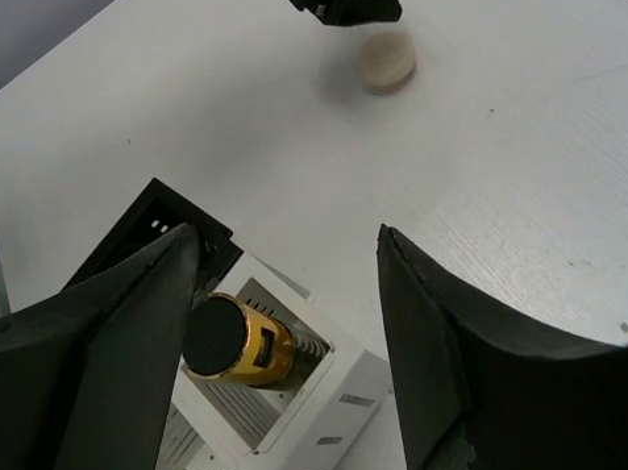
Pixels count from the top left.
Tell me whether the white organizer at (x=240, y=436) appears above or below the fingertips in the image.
In the image, the white organizer at (x=240, y=436) is below the fingertips.

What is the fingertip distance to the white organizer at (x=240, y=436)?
Looks like 204 millimeters.

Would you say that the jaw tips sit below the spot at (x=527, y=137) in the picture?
Yes.

